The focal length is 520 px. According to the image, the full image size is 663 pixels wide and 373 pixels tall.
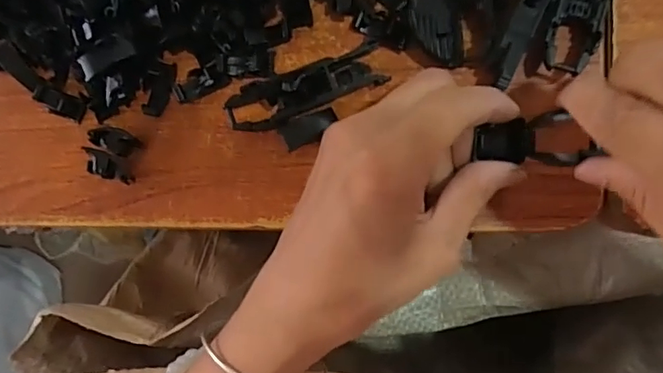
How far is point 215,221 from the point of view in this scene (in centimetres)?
25.0

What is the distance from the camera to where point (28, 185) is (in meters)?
0.267

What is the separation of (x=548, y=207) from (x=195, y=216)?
0.162 metres

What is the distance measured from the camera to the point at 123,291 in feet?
1.136

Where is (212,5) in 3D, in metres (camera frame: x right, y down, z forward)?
(-0.053, -0.080, 0.230)

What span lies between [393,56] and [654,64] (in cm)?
11.1

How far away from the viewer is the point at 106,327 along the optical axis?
265 mm

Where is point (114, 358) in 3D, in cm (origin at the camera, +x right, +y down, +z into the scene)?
(-12.8, 10.2, 30.7)

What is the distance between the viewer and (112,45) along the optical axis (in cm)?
23.6

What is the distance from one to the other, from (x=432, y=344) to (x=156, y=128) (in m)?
0.345

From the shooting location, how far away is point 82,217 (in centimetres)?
25.8

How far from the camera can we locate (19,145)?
0.268m

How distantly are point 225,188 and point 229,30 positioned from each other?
0.073 m

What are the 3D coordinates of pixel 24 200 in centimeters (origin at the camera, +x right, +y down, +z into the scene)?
(-15.7, 0.7, 26.7)

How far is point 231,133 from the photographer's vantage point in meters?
0.249

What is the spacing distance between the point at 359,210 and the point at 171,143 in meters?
0.122

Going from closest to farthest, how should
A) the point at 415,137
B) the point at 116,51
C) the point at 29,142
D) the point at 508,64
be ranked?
the point at 415,137 → the point at 508,64 → the point at 116,51 → the point at 29,142

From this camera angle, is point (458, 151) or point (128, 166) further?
point (128, 166)

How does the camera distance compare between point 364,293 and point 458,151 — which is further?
point 458,151

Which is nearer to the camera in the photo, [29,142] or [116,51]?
[116,51]

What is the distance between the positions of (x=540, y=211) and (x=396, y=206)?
0.292 ft

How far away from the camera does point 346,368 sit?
0.366m

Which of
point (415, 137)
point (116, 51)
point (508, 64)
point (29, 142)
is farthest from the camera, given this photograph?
point (29, 142)
